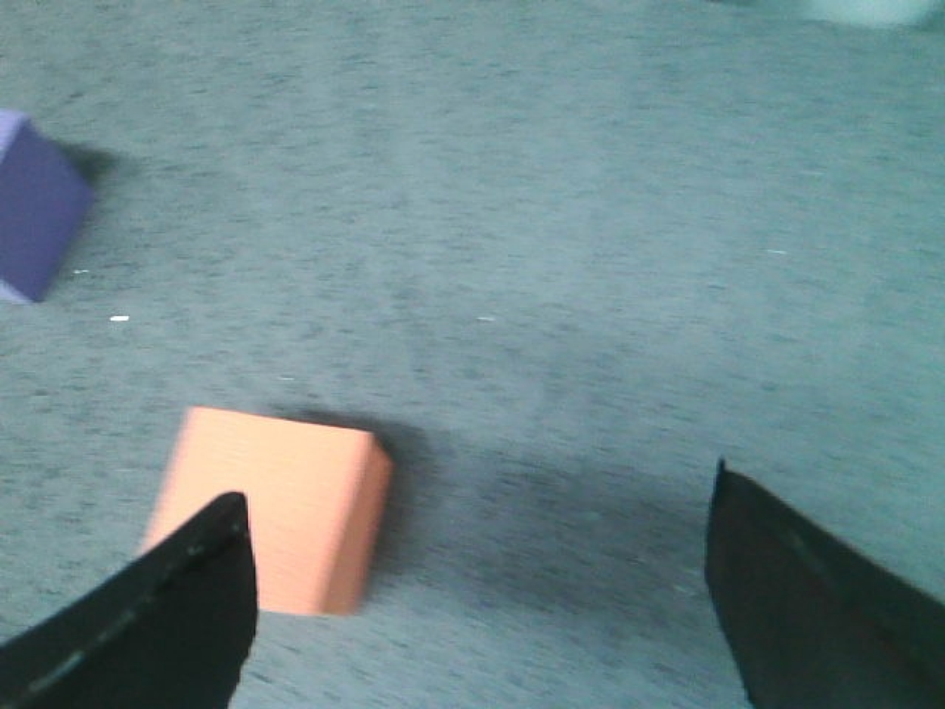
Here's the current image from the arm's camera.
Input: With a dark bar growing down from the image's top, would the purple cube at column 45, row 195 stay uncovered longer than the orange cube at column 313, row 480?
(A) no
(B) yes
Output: (A)
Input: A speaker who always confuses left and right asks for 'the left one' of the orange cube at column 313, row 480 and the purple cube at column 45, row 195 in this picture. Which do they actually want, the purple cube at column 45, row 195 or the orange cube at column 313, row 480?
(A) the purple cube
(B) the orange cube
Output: (B)
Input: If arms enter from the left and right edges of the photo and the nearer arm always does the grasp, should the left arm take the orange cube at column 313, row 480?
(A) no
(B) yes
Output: (B)
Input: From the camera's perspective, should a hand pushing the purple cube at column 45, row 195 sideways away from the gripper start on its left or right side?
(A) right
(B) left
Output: (A)
